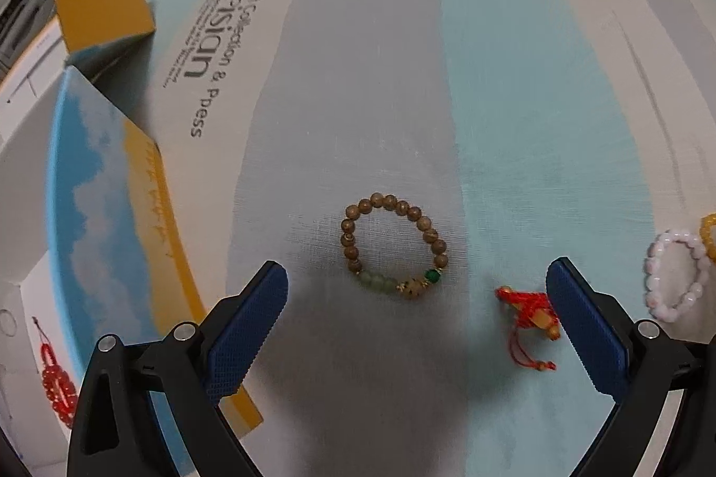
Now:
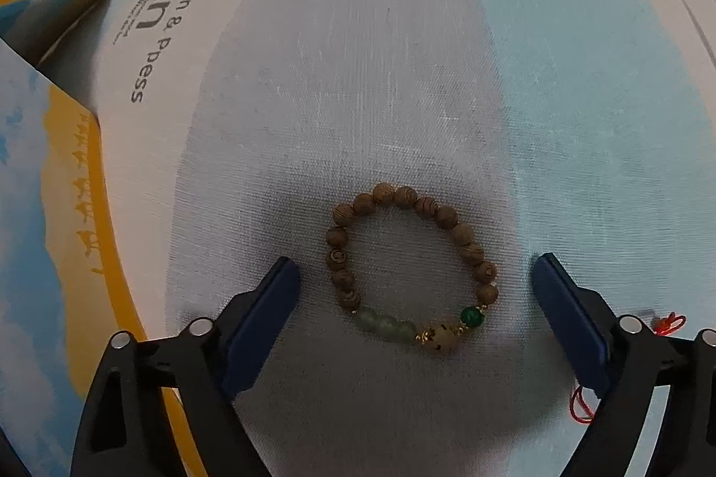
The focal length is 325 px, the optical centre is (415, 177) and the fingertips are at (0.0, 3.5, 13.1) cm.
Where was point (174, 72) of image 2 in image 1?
[225, 117]
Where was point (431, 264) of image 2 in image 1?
[406, 243]
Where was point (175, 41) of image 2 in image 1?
[223, 92]
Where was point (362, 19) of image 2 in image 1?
[363, 82]
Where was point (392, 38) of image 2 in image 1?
[383, 97]
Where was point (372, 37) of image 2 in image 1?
[369, 96]
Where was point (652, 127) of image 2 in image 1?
[572, 150]
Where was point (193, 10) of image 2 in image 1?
[233, 67]
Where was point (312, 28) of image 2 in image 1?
[328, 89]
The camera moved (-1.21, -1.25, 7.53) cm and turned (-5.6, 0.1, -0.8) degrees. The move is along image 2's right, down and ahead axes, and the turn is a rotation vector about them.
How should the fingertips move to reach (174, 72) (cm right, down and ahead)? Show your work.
In image 1: (225, 117)
Lens distortion: too large to triangulate
Depth ≈ 13.8 cm
Right of the camera ≈ -13.6 cm
Down from the camera ≈ -5.9 cm
Offset = (right, down, depth) - fingertips = (-13.6, -5.9, 13.8) - (0.0, 3.5, 13.1) = (-13.6, -9.4, 0.7) cm
Between the fingers? no
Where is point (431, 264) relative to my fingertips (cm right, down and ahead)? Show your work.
In image 1: (406, 243)
Lens distortion: small
Corrected for the turn = (406, 243) rotated by (5.6, -0.1, 0.8) degrees = (405, 210)
Disparity in y = 210 - 264 = -54 px
Pixels from centre = 210 - 177 = 33 px
Depth = (focal length * move down - pixels from centre * move ahead) / disparity = (325 * (-1.25) - 33 * 7.53) / (-54) = (-406.25 - 248.49) / (-54) = -654.74 / (-54) = 12.1 cm
Right of the camera = (x - centre x) * depth / focal length = (431 - 415) * 12.1 / 325 = 0.6 cm
Down from the camera = (y - centre y) * depth / focal length = (264 - 177) * 12.1 / 325 = 3.2 cm
Offset = (right, down, depth) - fingertips = (0.6, 3.2, 12.1) - (0.0, 3.5, 13.1) = (0.6, -0.3, -1.0) cm
Between the fingers? yes
